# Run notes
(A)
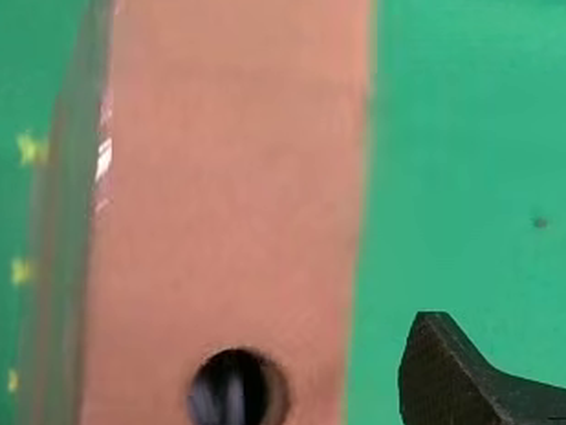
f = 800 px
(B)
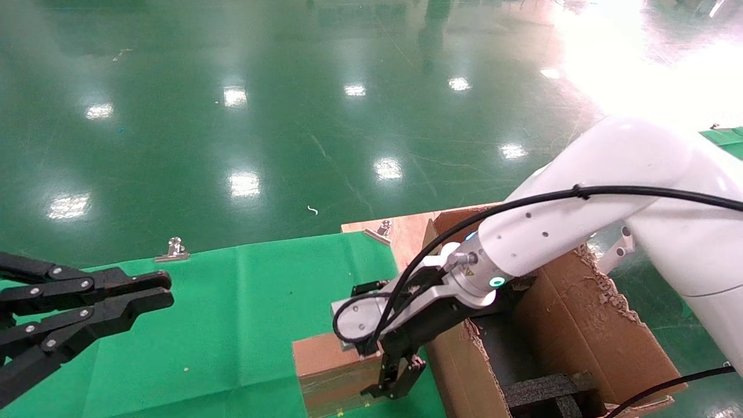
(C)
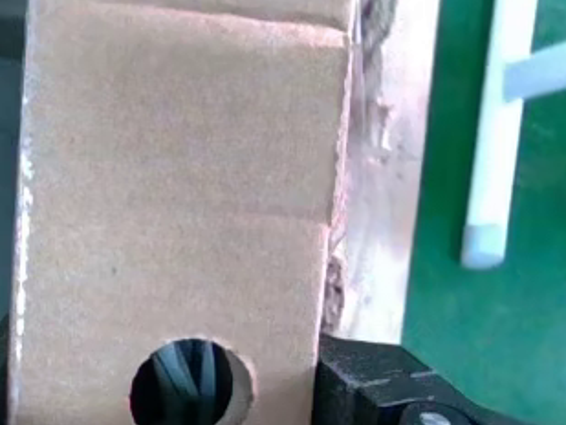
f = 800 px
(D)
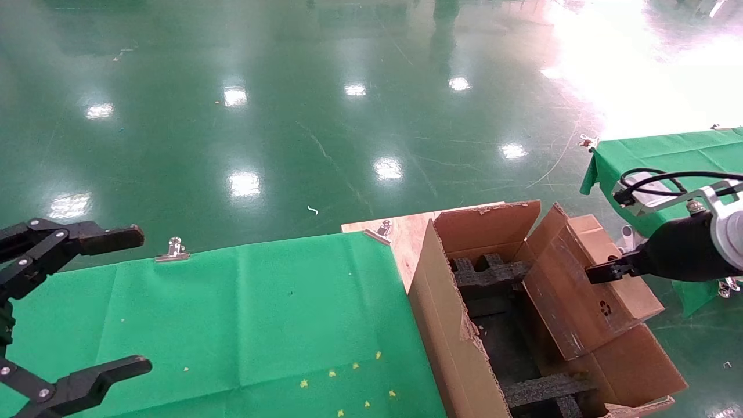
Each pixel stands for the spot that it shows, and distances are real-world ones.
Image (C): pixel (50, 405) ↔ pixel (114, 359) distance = 0.5 inches.
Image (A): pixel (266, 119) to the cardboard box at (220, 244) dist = 1.0 inches.
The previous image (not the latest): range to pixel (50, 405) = 4.8 inches.
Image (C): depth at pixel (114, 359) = 4.9 inches.
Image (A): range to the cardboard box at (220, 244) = 5.7 inches.
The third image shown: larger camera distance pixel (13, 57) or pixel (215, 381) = Pixel (13, 57).
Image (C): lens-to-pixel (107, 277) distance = 4.9 inches.
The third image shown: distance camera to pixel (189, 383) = 5.4 inches.
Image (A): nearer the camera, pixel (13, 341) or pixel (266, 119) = Pixel (266, 119).
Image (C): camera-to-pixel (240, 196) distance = 5.1 inches.
